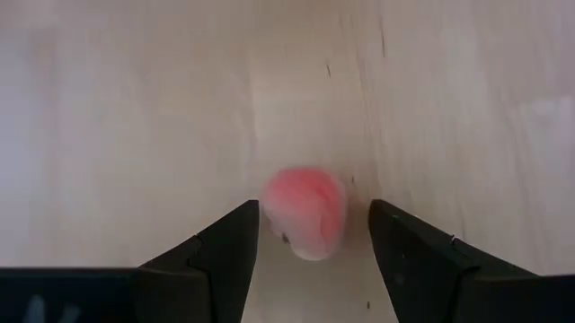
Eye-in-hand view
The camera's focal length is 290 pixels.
the small pink-red toy fruit at (x=306, y=213) alignment move from the tool axis: 0.5 centimeters to the left; 0.7 centimeters up
